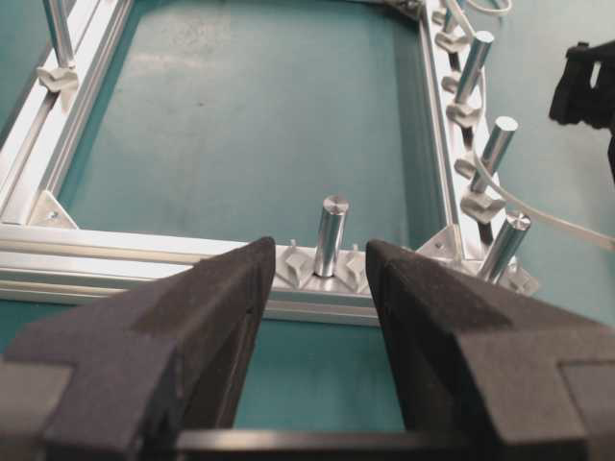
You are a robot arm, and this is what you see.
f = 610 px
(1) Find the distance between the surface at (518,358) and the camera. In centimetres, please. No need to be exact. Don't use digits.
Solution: Six centimetres.
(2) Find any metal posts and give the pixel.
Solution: (492,155)
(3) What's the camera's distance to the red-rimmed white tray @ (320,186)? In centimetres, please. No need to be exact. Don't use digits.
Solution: Can't see any red-rimmed white tray.
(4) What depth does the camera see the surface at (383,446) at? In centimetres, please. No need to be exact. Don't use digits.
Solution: Six centimetres.
